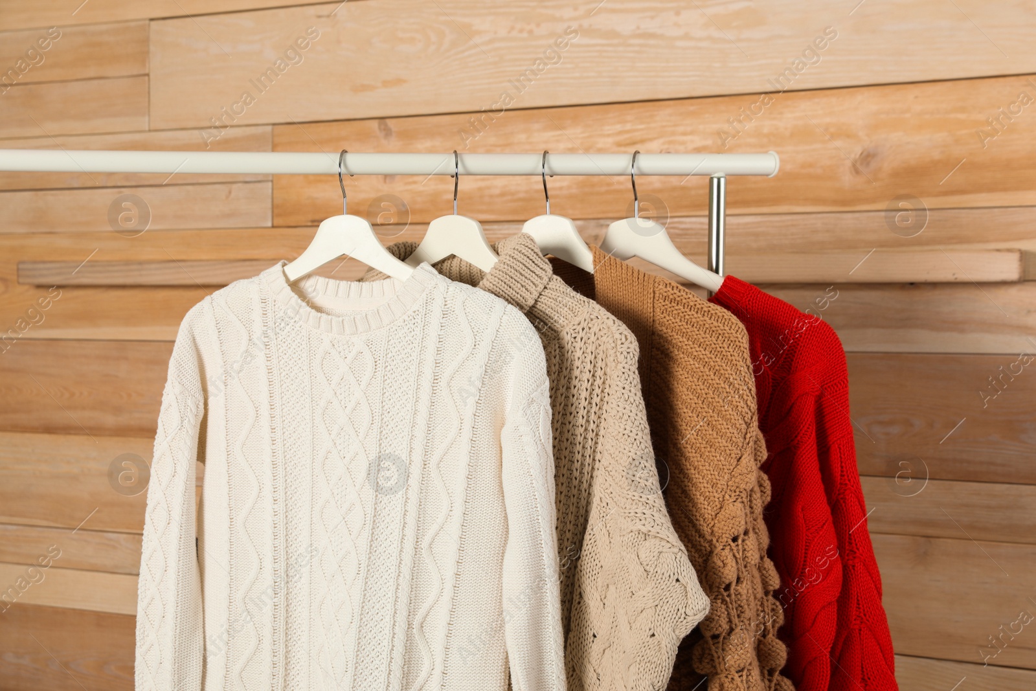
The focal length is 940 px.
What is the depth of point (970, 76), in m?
1.67
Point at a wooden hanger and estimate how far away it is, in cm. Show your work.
Location: (653, 245)
Edges: (621, 219), (715, 291)
Apparent size = √((715 - 621)² + (291 - 219)²) = 118 px
Actual size ≈ 15.5 cm
Distance from the camera = focal length · actual size / apparent size = 940 · 15.5 / 118 = 123.5 cm
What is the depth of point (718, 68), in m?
1.78
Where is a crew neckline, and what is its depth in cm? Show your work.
Location: (349, 291)
Edges: (274, 300), (440, 279)
Apparent size = √((440 - 274)² + (300 - 279)²) = 167 px
Actual size ≈ 21.2 cm
Distance from the camera = focal length · actual size / apparent size = 940 · 21.2 / 167 = 119.3 cm
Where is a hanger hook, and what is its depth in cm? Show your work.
Location: (634, 186)
Edges: (633, 152), (636, 217)
Apparent size = √((636 - 633)² + (217 - 152)²) = 65 px
Actual size ≈ 8.6 cm
Distance from the camera = focal length · actual size / apparent size = 940 · 8.6 / 65 = 124.4 cm
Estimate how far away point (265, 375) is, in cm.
120.6
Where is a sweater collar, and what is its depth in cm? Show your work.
Location: (500, 279)
Edges: (367, 271), (551, 274)
Apparent size = √((551 - 367)² + (274 - 271)²) = 184 px
Actual size ≈ 23.0 cm
Distance from the camera = focal length · actual size / apparent size = 940 · 23.0 / 184 = 117.5 cm
